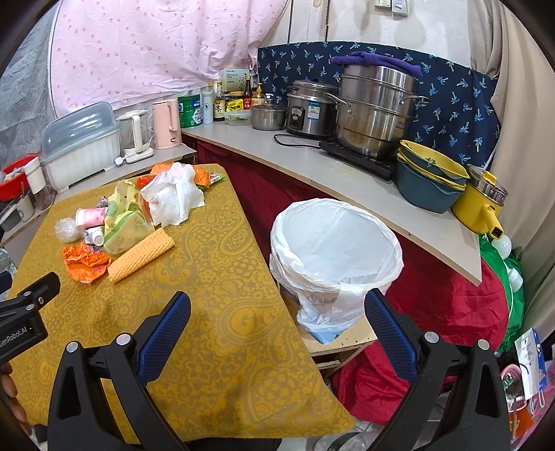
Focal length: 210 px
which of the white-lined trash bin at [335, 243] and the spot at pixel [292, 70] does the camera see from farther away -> spot at pixel [292, 70]
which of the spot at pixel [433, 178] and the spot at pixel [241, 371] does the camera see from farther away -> spot at pixel [433, 178]
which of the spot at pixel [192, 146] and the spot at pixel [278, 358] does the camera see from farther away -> spot at pixel [192, 146]
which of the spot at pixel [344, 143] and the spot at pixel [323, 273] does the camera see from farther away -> spot at pixel [344, 143]
